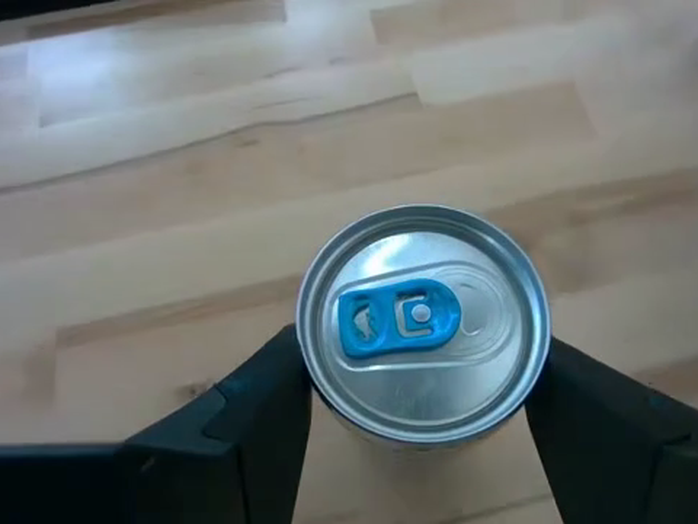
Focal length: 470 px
Q1. Point (436, 415) is how far from the camera?
A1. I'd say 8.8 centimeters.

Q2. Point (426, 441) is how far from the camera?
A2. I'd say 8.7 centimeters.

Q3. The silver can at pixel (423, 320) is how far from the camera?
A3. I'd say 9.4 centimeters.

Q4. Point (604, 377) is how far from the camera?
A4. I'd say 7.7 centimeters.

Q5. Point (22, 408) is how far from the camera?
A5. I'd say 23.7 centimeters.

Q6. Point (399, 306) is how far from the camera?
A6. I'd say 9.8 centimeters.

Q7. What's the depth to point (515, 48)?
A7. 30.5 centimeters.

